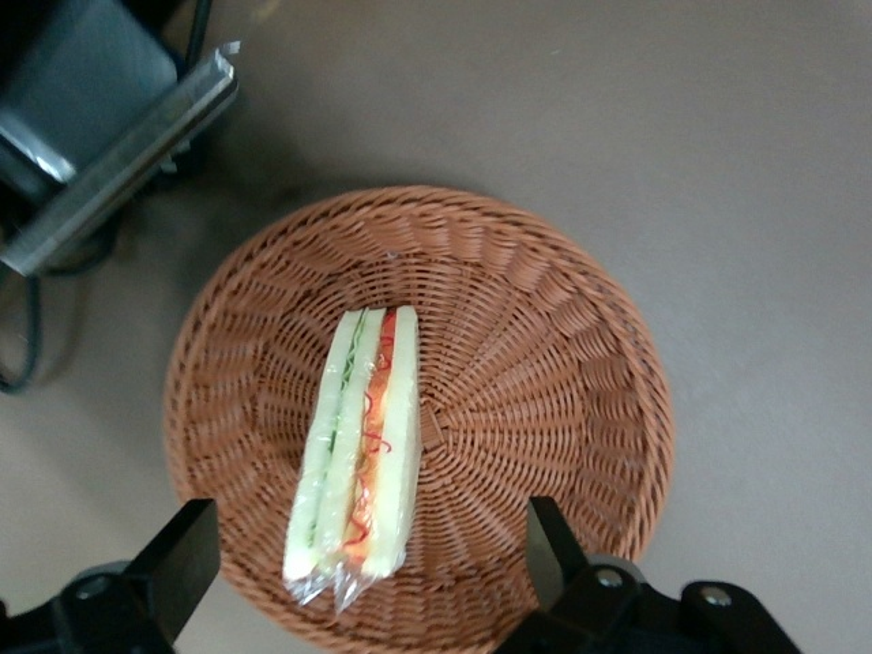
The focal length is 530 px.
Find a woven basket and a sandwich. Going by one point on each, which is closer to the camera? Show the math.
Woven basket: at (545, 354), depth ≈ 32.7 cm
Sandwich: at (357, 457), depth ≈ 26.7 cm
Compare the depths: 26.7 < 32.7
Closer: sandwich
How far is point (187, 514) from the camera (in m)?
0.131
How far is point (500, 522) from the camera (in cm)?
34.7
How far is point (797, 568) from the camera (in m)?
0.353
